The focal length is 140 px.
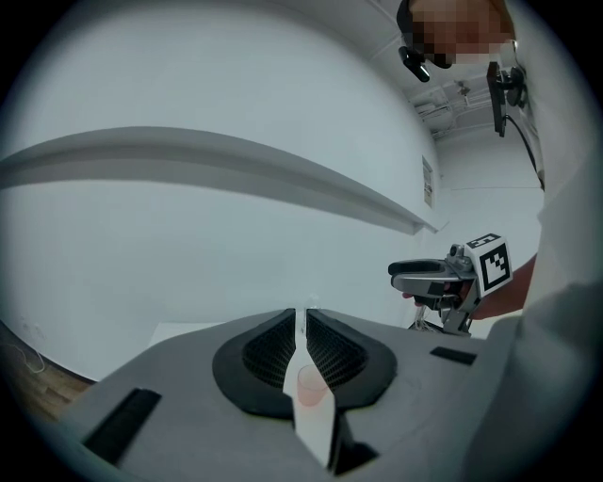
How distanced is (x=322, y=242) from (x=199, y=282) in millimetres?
638

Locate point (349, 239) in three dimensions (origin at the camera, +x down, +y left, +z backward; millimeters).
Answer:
(-11, -296, -885)

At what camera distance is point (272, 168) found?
627 mm

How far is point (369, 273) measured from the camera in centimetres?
102.0

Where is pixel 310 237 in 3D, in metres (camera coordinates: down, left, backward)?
(-0.019, -0.040, -0.748)

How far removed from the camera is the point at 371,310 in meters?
1.091

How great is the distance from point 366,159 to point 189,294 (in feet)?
3.648

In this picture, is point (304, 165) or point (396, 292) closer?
point (304, 165)

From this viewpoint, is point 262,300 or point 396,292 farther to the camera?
point 396,292

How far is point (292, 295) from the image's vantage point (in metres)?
0.722

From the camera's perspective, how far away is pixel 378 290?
1.108 meters

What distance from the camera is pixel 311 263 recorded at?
76.3 cm

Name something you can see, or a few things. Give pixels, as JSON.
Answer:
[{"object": "cup", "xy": [310, 387]}]

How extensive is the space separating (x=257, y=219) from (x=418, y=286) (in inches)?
23.76

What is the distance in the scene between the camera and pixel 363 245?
0.956 metres

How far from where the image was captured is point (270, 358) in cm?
7.8

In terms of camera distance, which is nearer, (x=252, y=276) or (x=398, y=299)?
(x=252, y=276)

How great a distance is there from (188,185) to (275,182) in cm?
38.1
